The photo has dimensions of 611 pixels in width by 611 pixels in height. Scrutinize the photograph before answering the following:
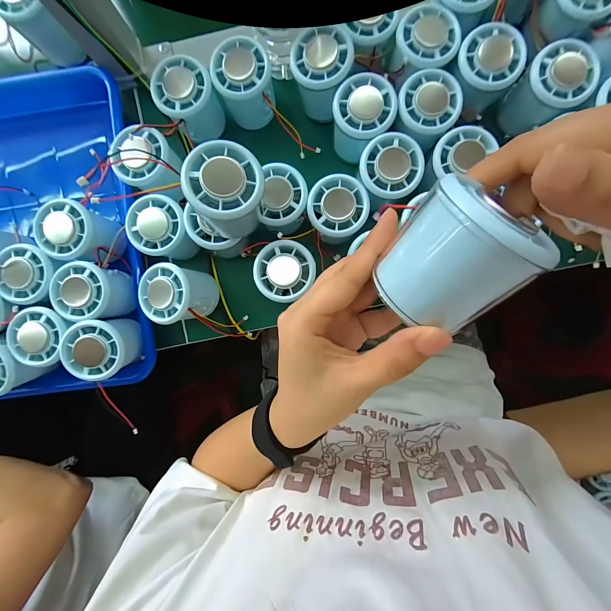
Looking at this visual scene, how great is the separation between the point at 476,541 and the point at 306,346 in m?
0.171

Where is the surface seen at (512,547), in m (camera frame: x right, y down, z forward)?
(0.128, 0.150, 0.174)

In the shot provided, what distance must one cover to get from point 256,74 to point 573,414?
635 mm

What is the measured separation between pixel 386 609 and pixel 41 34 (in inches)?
22.55

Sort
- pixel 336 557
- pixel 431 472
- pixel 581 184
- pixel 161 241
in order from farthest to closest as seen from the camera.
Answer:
pixel 161 241
pixel 431 472
pixel 336 557
pixel 581 184

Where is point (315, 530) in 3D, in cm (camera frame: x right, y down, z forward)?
(0.8, 16.9, 21.0)

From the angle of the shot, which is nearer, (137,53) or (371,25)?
(371,25)

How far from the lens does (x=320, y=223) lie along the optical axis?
0.261 meters

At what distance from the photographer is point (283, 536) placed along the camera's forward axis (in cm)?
20.8

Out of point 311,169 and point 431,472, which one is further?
point 311,169

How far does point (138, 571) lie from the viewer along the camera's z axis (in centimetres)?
20.4

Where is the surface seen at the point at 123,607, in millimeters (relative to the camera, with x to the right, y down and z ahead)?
(-121, 201, 186)

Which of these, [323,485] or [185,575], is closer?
[185,575]

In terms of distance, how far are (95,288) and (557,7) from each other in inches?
19.57

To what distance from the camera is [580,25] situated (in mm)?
255

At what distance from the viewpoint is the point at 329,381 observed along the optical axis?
15.9 centimetres

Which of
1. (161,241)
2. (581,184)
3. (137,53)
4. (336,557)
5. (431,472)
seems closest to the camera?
(581,184)

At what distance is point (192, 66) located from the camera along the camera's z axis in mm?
263

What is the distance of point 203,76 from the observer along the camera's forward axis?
0.862ft

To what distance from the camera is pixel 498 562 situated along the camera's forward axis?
0.167 m

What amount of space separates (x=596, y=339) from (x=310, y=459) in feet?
2.706

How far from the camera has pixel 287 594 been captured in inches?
6.74

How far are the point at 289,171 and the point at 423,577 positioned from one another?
317mm
